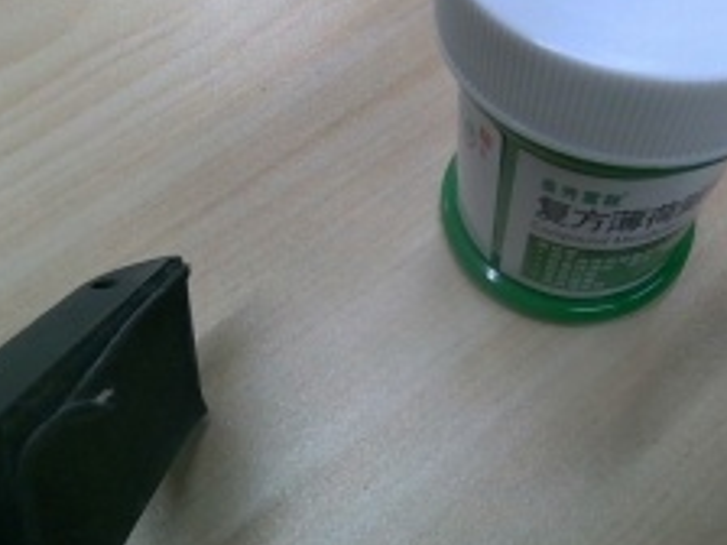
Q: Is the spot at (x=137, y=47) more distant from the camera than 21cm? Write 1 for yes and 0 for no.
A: 0
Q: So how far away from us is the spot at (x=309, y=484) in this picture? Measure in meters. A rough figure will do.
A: 0.10
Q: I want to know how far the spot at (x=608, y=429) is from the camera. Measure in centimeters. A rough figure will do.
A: 10
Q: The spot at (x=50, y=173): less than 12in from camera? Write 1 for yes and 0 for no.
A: 1
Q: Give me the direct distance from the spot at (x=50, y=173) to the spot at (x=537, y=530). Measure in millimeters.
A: 94
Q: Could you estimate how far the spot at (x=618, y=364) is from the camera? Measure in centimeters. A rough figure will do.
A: 10
